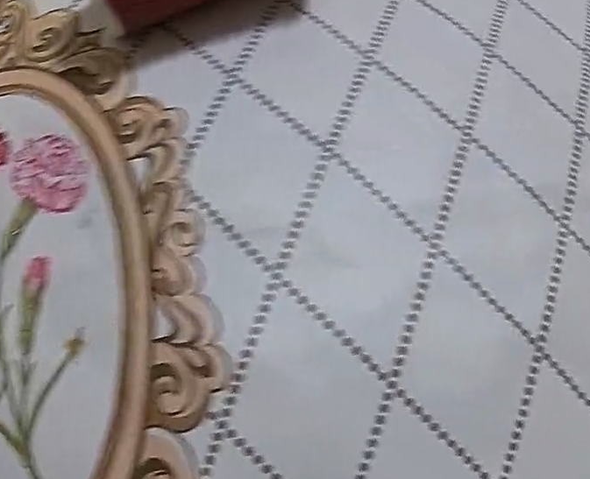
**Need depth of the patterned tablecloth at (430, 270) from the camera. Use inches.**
9 inches, roughly.

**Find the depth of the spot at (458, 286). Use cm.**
Its depth is about 22 centimetres.

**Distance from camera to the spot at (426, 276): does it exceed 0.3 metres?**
no

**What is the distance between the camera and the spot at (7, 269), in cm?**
Approximately 22 centimetres.

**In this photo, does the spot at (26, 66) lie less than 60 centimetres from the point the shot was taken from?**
yes

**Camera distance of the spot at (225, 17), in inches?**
11 inches or so.

